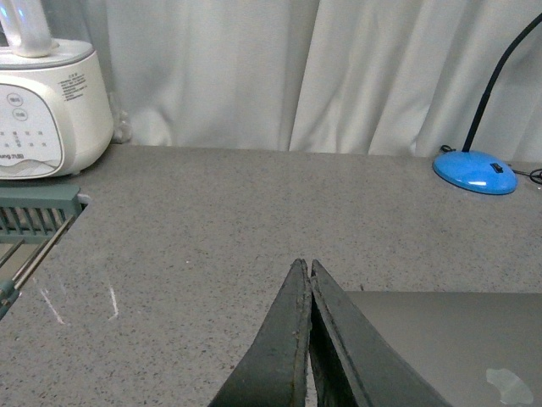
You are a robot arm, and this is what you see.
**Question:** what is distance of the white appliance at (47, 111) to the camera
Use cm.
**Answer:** It's 44.1 cm away.

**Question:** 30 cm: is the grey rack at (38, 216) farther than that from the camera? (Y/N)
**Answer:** Y

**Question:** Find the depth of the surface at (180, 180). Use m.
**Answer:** Approximately 0.544 m.

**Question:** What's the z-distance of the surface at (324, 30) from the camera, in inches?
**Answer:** It's 20.9 in away.

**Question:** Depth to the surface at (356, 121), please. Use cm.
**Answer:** Around 64.9 cm.

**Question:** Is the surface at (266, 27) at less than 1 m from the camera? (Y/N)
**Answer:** Y

